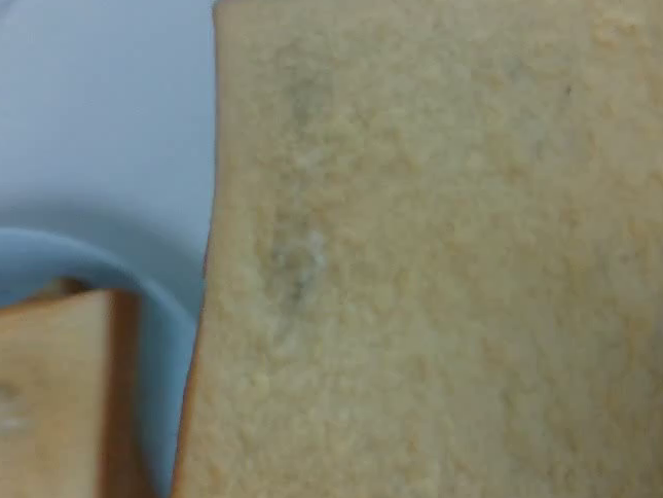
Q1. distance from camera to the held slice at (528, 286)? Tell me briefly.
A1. 5.1 inches, roughly.

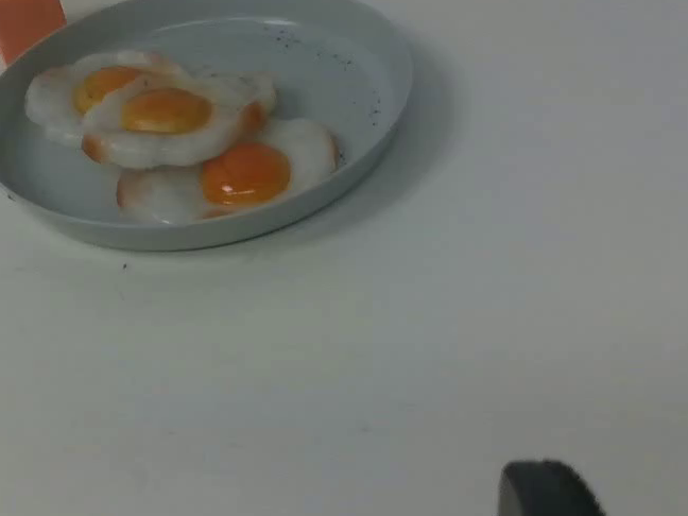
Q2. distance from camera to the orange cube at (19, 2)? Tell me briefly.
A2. 18.1 inches, roughly.

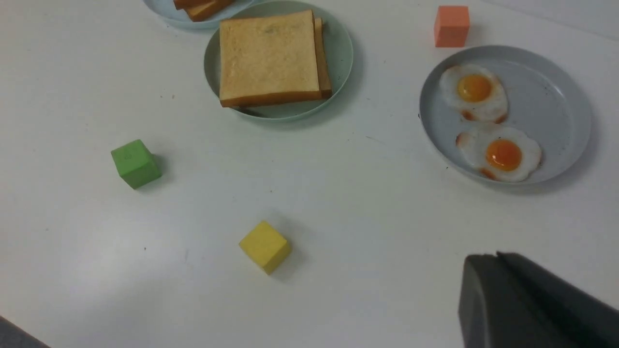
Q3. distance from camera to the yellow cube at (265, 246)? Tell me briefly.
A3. 16.8 inches, roughly.

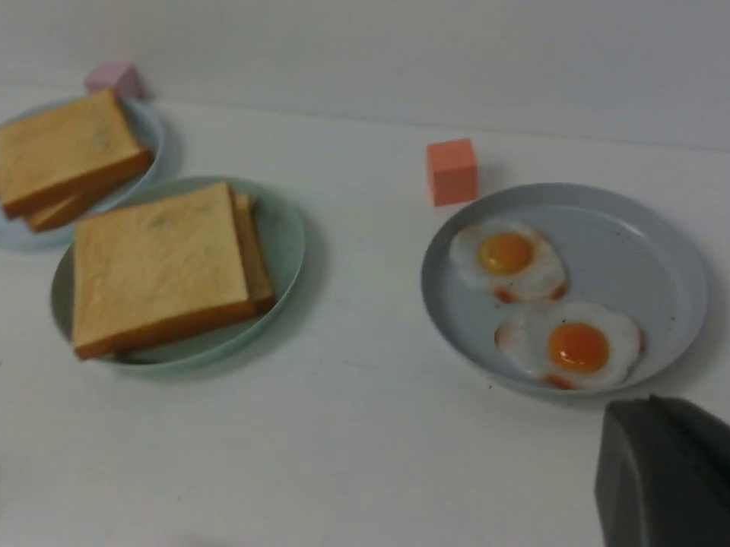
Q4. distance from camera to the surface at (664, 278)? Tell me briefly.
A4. 18.7 inches, roughly.

